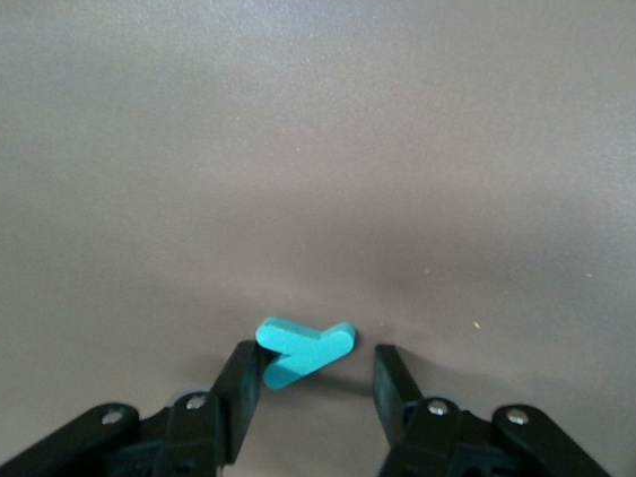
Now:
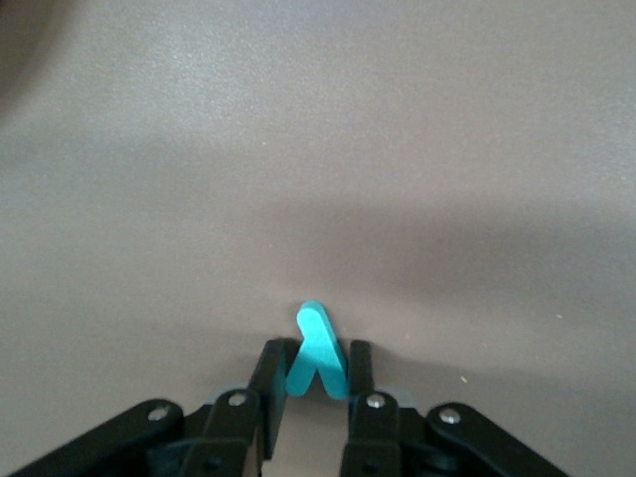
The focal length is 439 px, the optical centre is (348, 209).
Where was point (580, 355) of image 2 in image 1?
[600, 319]
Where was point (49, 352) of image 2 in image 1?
[37, 228]
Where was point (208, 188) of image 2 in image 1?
[240, 75]
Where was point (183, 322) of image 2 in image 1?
[189, 219]
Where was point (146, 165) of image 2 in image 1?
[175, 38]
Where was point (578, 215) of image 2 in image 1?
[632, 172]
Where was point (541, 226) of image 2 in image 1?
[590, 178]
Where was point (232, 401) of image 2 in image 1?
on the gripper
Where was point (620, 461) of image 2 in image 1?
[616, 432]
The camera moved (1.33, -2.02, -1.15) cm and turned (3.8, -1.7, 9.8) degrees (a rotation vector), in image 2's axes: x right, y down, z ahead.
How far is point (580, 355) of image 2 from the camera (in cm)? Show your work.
Match in image 1: (600, 319)
Lens distortion: small
Without the rotation = (600, 319) rotated by (-3.8, 1.7, -9.8) degrees = (640, 305)
Disparity in x = 640 - 580 = 60 px
Pixels from centre = 640 - 348 = 292 px
Depth = (focal length * move right - pixels from centre * move ahead) / disparity = (439 * 1.33 - 292 * (-1.15)) / 60 = (583.87 - (-335.8)) / 60 = 919.67 / 60 = 15.3 cm
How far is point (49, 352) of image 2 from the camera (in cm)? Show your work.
Match in image 1: (37, 228)
Lens distortion: small
Without the rotation = (37, 228) rotated by (-3.8, 1.7, -9.8) degrees = (64, 308)
Disparity in y = 308 - 352 = -44 px
Pixels from centre = 308 - 209 = 99 px
Depth = (focal length * move down - pixels from centre * move ahead) / disparity = (439 * (-2.02) - 99 * (-1.15)) / (-44) = (-886.78 - (-113.85)) / (-44) = -772.93 / (-44) = 17.6 cm
